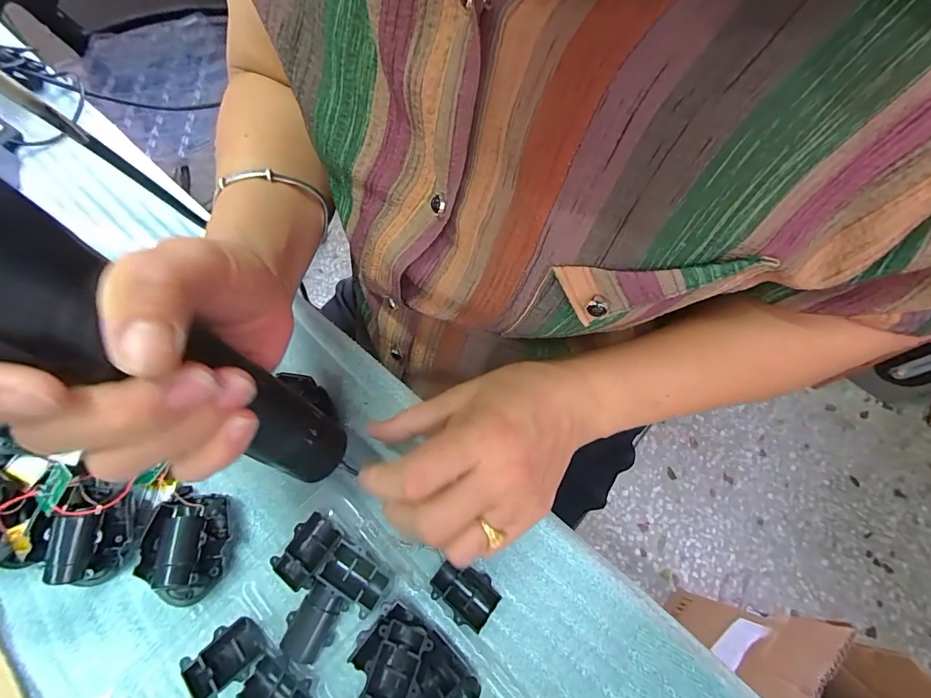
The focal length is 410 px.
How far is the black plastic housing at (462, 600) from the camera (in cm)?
24.0
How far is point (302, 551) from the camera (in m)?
0.237
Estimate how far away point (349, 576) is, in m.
0.233
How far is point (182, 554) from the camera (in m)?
0.239
